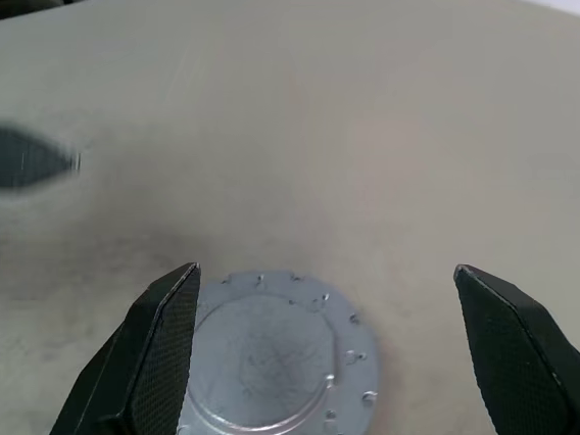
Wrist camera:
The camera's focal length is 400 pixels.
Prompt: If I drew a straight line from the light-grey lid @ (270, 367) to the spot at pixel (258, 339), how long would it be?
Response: 11 millimetres.

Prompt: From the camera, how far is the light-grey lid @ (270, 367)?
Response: 142 millimetres.

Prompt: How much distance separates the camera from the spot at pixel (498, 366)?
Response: 82 millimetres.

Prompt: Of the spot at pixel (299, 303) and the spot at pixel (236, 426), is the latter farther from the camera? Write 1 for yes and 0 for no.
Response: 0

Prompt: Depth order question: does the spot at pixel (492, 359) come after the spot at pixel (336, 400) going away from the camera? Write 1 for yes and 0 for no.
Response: 0

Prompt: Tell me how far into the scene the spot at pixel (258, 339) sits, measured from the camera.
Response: 149 millimetres.

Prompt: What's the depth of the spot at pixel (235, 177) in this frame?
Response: 263 millimetres.

